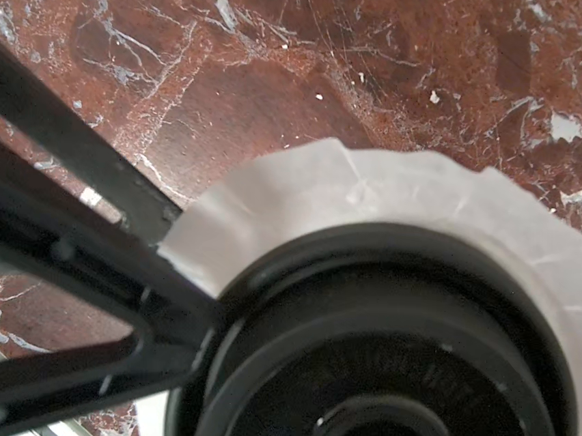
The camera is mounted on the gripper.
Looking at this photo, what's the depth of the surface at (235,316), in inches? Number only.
3.7
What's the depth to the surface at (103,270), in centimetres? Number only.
8.0
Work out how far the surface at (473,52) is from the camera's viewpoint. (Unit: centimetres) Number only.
24.3
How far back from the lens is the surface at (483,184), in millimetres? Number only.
85
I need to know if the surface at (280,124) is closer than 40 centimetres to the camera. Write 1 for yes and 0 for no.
1
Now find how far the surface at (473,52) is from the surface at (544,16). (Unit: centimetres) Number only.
4.3
